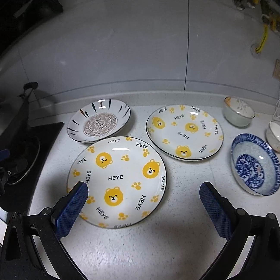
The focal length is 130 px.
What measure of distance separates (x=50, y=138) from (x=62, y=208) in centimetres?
37.0

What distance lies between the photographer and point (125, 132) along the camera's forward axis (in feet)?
1.14

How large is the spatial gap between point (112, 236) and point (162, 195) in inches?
4.72

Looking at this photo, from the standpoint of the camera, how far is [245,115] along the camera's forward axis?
0.34 metres

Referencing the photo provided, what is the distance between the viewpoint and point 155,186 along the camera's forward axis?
0.23m

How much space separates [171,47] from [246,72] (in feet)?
0.95

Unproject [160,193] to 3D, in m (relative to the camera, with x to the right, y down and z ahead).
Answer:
(0.035, 0.090, 0.210)

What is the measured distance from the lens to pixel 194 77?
360mm

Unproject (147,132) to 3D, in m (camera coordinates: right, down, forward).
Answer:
(0.017, -0.017, 0.297)

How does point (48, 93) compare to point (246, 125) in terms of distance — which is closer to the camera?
point (246, 125)

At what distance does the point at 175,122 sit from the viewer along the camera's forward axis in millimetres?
354

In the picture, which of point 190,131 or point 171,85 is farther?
point 171,85

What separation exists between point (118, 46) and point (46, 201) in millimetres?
432

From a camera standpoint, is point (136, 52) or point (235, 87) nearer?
point (136, 52)

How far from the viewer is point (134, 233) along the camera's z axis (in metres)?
0.19

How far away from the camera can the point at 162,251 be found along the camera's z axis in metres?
0.16

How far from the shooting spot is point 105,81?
0.38 m

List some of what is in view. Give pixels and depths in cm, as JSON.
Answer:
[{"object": "blue bowl", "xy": [255, 164], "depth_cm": 23.0}, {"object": "bear plate", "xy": [118, 180], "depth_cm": 24.6}]
